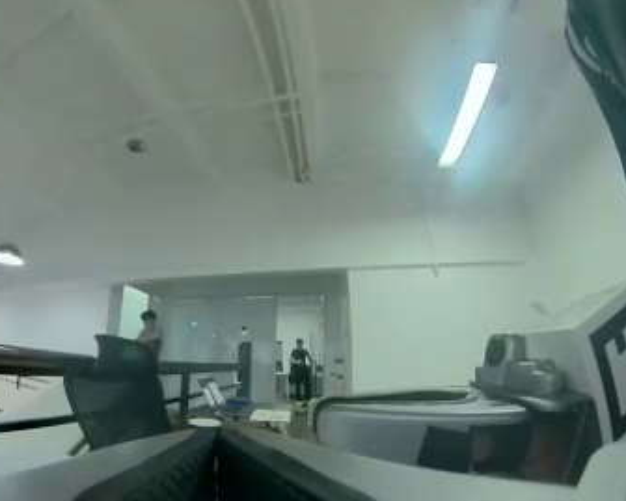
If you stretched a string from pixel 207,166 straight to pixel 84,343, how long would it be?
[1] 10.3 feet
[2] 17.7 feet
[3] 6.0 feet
[1]
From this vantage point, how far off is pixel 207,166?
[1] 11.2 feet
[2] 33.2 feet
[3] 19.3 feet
[1]
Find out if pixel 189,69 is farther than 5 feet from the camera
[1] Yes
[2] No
[1]
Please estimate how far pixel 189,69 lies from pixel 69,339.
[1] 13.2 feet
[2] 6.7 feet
[1]
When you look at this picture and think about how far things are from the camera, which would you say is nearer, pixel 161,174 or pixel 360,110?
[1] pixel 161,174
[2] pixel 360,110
[2]
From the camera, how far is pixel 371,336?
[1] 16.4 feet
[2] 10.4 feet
[2]
